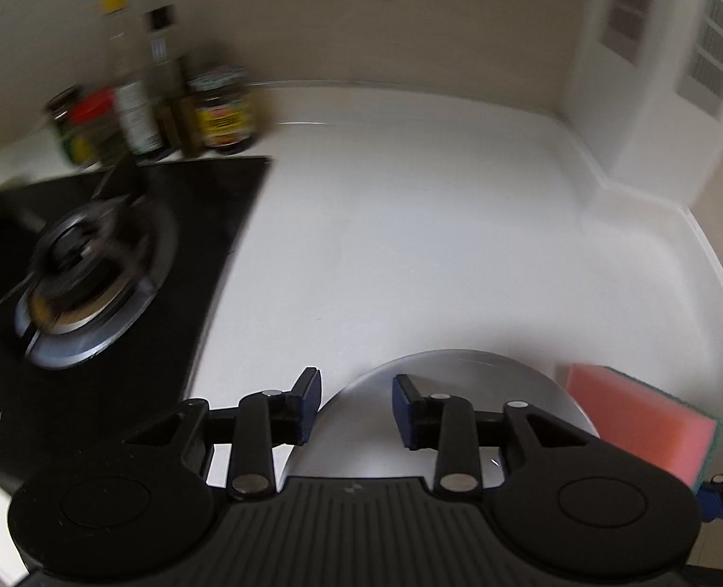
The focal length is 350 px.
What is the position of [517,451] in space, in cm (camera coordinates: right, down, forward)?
(3.6, 3.6, 7.1)

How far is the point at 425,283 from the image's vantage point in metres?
0.281

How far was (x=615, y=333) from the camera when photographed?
259 mm

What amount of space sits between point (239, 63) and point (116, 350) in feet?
1.186

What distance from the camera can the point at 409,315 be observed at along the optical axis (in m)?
0.263

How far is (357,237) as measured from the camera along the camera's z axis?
30.6 cm

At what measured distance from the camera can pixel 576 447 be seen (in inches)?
2.48

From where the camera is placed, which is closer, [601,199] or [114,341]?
[114,341]

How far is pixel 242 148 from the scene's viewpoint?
14.93 inches

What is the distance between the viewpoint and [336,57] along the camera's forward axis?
0.354m

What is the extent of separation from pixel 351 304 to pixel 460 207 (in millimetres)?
158

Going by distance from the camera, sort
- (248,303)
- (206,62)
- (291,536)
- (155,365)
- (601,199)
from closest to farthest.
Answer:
1. (291,536)
2. (155,365)
3. (248,303)
4. (601,199)
5. (206,62)

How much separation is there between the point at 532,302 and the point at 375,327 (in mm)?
136

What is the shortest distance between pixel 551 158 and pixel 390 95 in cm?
22.9

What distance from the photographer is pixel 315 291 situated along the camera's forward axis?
0.272m

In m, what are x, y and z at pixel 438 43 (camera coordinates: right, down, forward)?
(0.089, -0.288, 0.328)

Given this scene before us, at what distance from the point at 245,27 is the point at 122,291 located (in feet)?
1.082

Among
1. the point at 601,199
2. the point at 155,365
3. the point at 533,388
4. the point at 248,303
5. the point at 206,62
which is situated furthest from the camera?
the point at 206,62

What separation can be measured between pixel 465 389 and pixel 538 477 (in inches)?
4.76

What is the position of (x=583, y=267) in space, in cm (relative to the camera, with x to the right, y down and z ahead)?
(21.9, -2.6, 30.1)

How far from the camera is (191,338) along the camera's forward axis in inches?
9.36

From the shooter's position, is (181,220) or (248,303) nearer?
(248,303)

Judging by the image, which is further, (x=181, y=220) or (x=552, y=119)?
(x=552, y=119)
